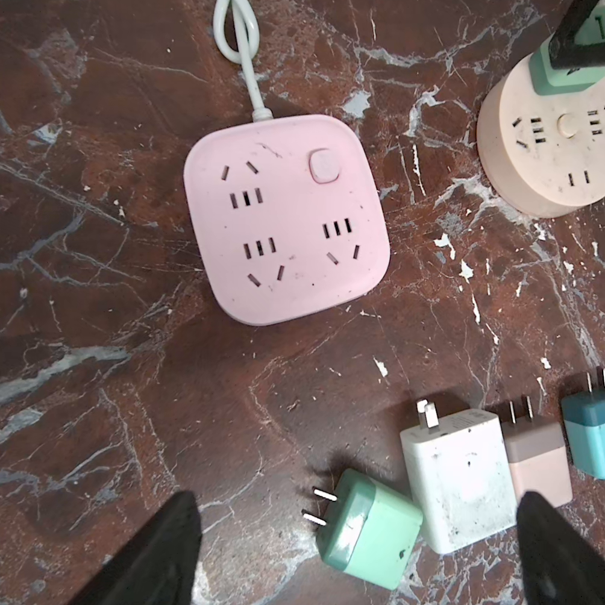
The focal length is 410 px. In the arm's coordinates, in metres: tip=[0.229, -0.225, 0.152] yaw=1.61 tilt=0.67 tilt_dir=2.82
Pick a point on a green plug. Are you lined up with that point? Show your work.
Green plug: at (371, 525)
Spot straight below the gripper: (290, 422)
Offset right in the picture ≈ 0.040 m
Offset up in the picture ≈ -0.046 m
Picture right, in the arm's axes = (cos(yaw), sin(yaw)) = (cos(1.61), sin(1.61)) = (-0.039, 0.999)
Picture up, in the arm's axes = (-sin(yaw), cos(yaw)) = (-0.999, -0.039)
Move = offset right · picture right + offset up · picture up = 0.040 · (-0.039, 0.999) + (-0.046) · (-0.999, -0.039) = (0.044, 0.042) m
Target = tip + move = (0.229, -0.225) + (0.044, 0.042) = (0.273, -0.183) m
Length of the move = √(0.044² + 0.042²) = 0.061 m
Lined up (within 0.02 m)? 0.061 ≥ 0.02, so no
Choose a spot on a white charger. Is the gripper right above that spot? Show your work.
White charger: at (455, 449)
Spot straight below the gripper: (290, 422)
Offset right in the picture ≈ 0.087 m
Offset up in the picture ≈ -0.012 m
Picture right, in the arm's axes = (cos(yaw), sin(yaw)) = (cos(1.61), sin(1.61)) = (-0.039, 0.999)
Picture up, in the arm's axes = (-sin(yaw), cos(yaw)) = (-0.999, -0.039)
Move = offset right · picture right + offset up · picture up = 0.087 · (-0.039, 0.999) + (-0.012) · (-0.999, -0.039) = (0.009, 0.087) m
Target = tip + move = (0.229, -0.225) + (0.009, 0.087) = (0.238, -0.138) m
Length of the move = √(0.009² + 0.087²) = 0.087 m
Lined up (within 0.02 m)? 0.087 ≥ 0.02, so no
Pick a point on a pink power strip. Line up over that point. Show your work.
Pink power strip: at (278, 178)
Spot straight below the gripper: (290, 422)
Offset right in the picture ≈ -0.012 m
Offset up in the picture ≈ 0.122 m
Picture right, in the arm's axes = (cos(yaw), sin(yaw)) = (cos(1.61), sin(1.61)) = (-0.039, 0.999)
Picture up, in the arm's axes = (-sin(yaw), cos(yaw)) = (-0.999, -0.039)
Move = offset right · picture right + offset up · picture up = -0.012 · (-0.039, 0.999) + 0.122 · (-0.999, -0.039) = (-0.121, -0.017) m
Target = tip + move = (0.229, -0.225) + (-0.121, -0.017) = (0.108, -0.242) m
Length of the move = √((-0.121)² + (-0.017)²) = 0.122 m
Lined up to begin with (within 0.02 m)? 0.122 ≥ 0.02, so no
